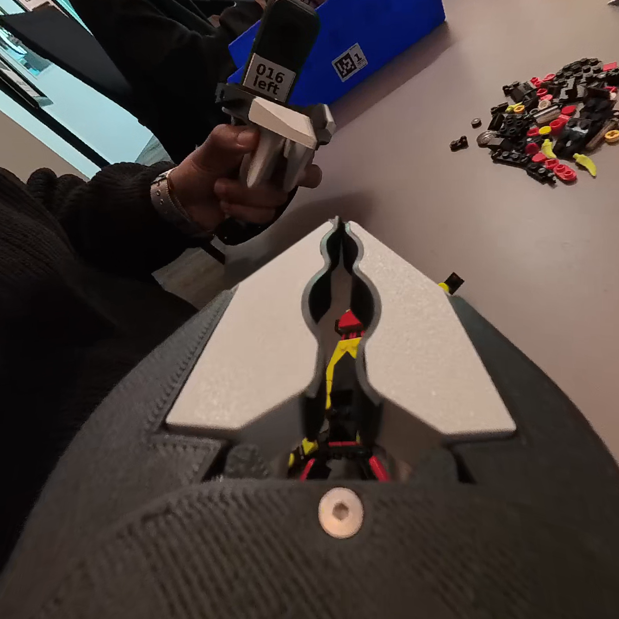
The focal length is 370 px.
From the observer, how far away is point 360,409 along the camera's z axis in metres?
0.081

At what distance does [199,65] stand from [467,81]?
0.657 m

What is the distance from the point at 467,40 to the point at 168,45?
2.111 feet

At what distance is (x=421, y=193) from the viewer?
0.281m

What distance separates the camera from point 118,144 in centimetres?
428.3

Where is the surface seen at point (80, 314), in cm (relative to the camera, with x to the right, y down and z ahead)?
(-17.0, 0.0, 30.2)

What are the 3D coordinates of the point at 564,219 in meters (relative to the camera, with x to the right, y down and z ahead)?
(0.149, -0.053, 0.199)

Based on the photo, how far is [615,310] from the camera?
16.4 cm

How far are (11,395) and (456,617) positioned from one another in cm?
27.0

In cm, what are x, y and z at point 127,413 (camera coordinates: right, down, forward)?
(-3.2, 1.7, 7.3)

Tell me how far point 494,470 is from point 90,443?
0.215 feet

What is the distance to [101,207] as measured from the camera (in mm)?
358

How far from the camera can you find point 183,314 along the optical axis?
14.88 inches

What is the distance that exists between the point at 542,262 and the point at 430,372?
0.545ft

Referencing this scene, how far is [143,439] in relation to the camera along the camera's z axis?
0.069 meters

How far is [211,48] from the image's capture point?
74.1cm

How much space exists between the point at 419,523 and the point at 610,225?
209 mm

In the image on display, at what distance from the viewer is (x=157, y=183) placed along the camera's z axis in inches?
13.31
